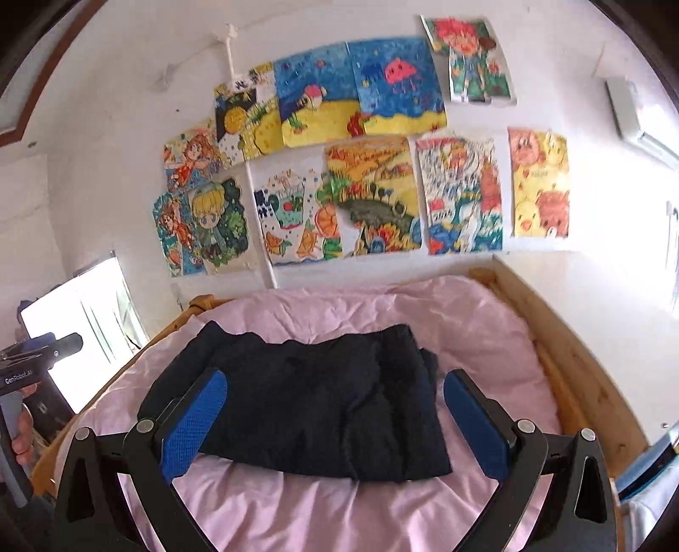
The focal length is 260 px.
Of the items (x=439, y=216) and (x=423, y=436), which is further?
(x=439, y=216)

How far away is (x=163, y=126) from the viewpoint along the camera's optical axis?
683 millimetres

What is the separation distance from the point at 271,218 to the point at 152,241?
0.613 m

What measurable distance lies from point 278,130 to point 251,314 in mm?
545

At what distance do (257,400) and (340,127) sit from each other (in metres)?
0.671

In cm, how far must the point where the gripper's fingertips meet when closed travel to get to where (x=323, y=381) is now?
22.3

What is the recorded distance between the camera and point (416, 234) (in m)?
0.742

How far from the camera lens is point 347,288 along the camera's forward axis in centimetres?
78.1

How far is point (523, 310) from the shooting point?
1.571ft

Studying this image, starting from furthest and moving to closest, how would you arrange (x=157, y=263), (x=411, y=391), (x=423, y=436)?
(x=157, y=263) > (x=411, y=391) > (x=423, y=436)

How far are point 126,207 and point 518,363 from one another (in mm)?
1473

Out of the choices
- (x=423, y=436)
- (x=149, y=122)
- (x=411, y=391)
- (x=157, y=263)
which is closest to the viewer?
(x=423, y=436)

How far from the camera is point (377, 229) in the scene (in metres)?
0.762

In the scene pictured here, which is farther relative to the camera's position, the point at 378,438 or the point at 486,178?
the point at 486,178

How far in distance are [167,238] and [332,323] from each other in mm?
784

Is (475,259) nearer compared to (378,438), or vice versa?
(378,438)

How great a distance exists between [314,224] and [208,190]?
0.405 metres

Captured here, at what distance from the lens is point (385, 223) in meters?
0.749

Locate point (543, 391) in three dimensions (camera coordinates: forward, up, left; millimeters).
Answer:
(293, -160, -333)

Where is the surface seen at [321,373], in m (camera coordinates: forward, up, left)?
(0.352, -0.115, 0.020)

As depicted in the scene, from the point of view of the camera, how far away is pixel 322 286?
86.0cm

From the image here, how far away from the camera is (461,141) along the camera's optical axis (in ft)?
1.878

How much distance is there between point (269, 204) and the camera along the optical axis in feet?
2.551

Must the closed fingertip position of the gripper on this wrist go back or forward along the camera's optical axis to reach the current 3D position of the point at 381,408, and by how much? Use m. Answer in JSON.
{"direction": "forward", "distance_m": 0.161}

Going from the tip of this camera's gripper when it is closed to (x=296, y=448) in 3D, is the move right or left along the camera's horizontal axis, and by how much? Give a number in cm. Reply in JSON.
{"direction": "left", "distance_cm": 4.6}

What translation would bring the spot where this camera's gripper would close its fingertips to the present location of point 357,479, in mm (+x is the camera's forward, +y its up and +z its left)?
(107, -175, -24)

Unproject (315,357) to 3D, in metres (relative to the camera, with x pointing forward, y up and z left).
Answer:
(0.394, -0.102, 0.030)
